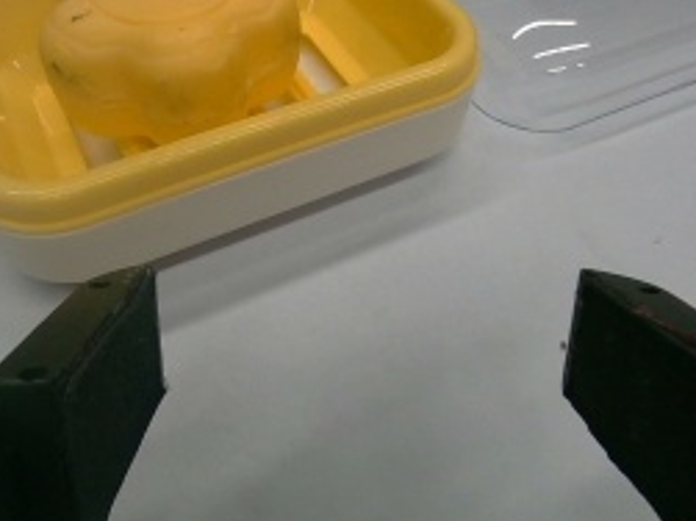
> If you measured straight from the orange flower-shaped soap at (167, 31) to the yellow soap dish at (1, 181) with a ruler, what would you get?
4.9 centimeters
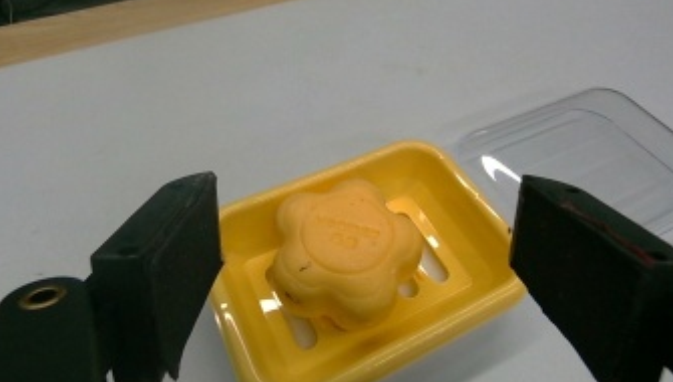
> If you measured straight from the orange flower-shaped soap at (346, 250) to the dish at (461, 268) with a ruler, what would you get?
6.8 centimeters
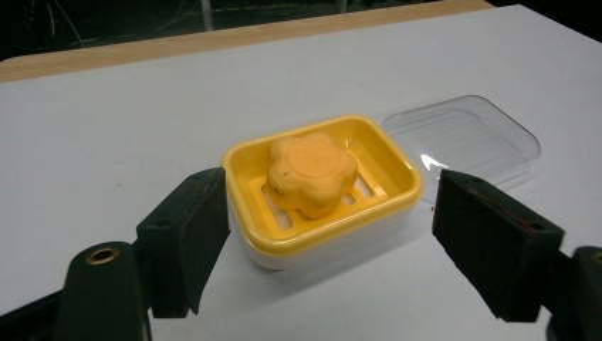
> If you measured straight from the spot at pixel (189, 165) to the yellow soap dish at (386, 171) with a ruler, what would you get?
16.0 centimeters
